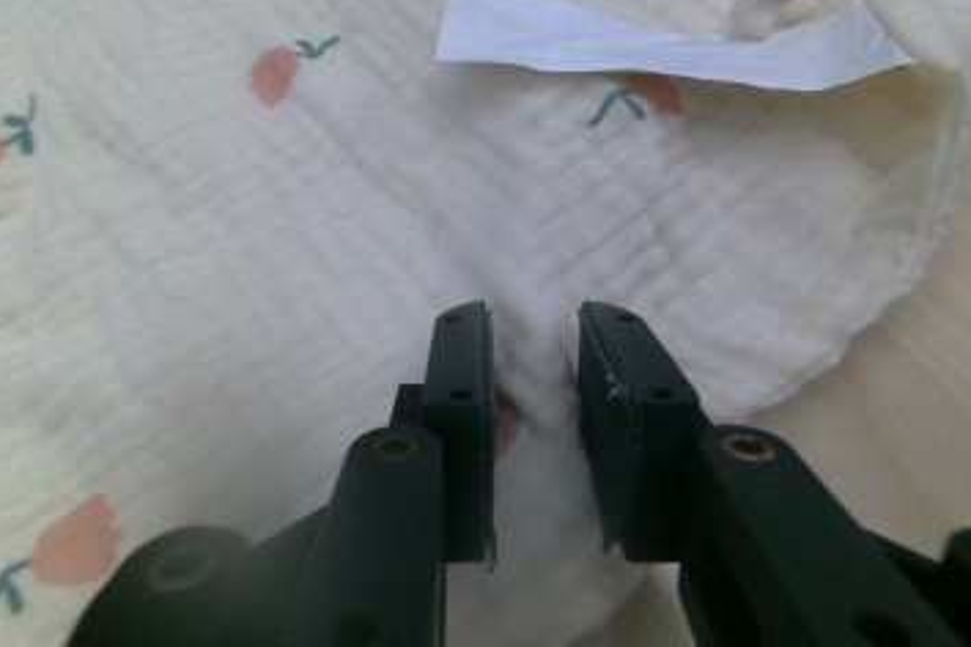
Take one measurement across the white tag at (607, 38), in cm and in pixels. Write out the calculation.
True span ≈ 9.3 cm
Edges: (440, 34), (898, 45)
Apparent span = √((898 − 440)² + (45 − 34)²) = 458 px
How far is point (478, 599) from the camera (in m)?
0.083
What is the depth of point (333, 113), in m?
0.141
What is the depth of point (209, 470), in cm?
10.6
